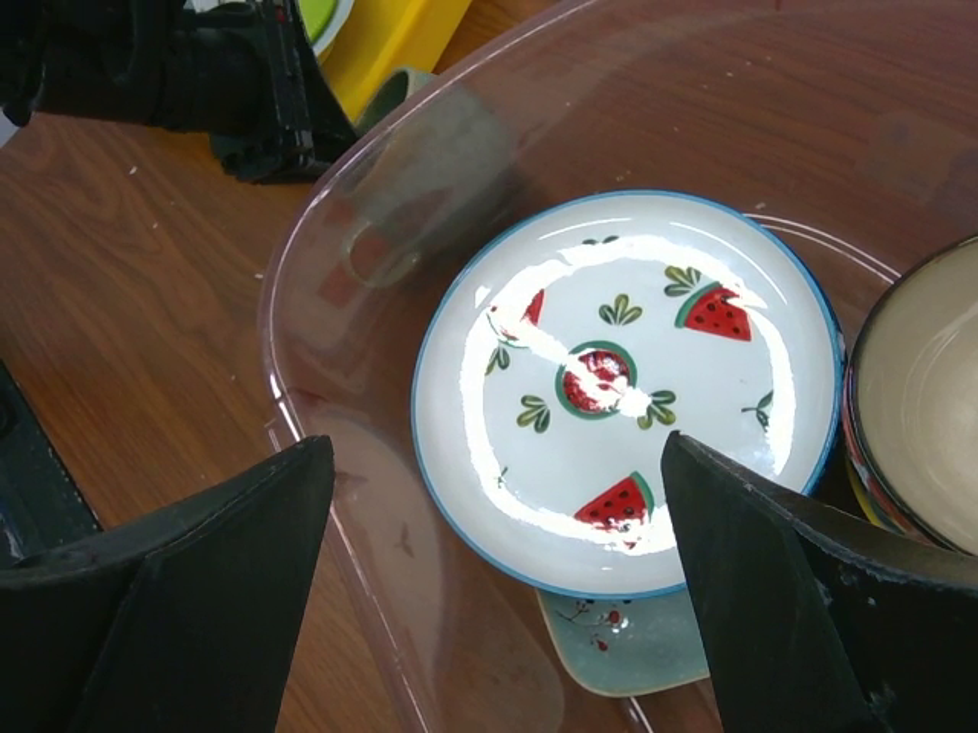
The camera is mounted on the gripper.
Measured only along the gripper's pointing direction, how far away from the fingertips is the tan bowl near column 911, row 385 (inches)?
2.4 in
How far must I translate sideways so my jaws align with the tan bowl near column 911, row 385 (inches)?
6.2 in to the right
